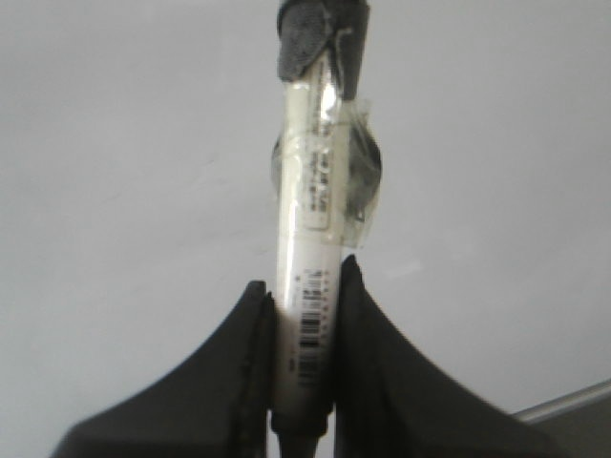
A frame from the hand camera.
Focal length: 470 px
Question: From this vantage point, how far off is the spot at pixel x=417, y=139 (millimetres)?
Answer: Depth: 282 mm.

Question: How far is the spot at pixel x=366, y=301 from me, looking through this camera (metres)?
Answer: The camera is 0.103 m from the spot at pixel x=366, y=301.

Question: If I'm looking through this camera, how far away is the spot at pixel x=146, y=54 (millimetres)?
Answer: 243 mm or so.

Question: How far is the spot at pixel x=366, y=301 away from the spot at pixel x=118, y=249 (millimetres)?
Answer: Somewhere around 211 mm.

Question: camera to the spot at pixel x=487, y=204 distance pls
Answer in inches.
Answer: The spot at pixel x=487, y=204 sits about 12.0 in away.

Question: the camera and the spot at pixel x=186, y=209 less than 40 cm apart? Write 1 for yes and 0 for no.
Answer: 1

